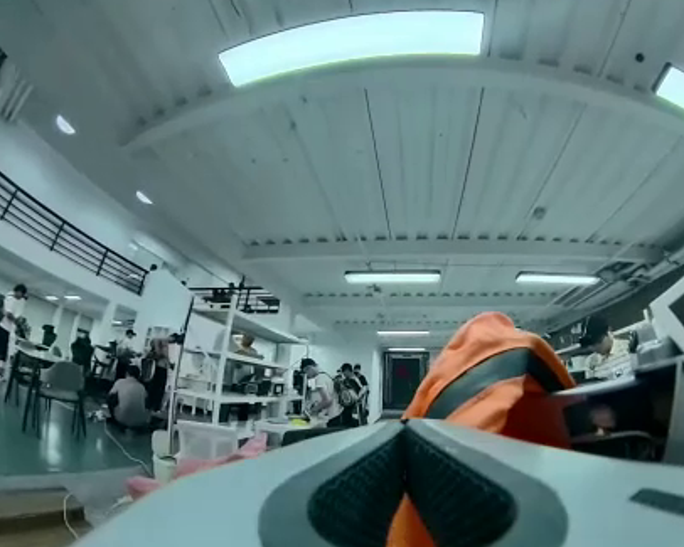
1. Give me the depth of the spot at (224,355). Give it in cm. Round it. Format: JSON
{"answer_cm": 224}
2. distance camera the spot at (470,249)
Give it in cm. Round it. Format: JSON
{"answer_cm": 260}
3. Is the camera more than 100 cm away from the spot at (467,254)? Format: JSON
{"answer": true}
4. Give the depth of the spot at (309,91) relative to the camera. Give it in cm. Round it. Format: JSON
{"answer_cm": 131}
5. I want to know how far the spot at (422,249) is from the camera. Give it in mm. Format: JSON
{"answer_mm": 2758}
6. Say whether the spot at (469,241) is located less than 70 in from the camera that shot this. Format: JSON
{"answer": false}
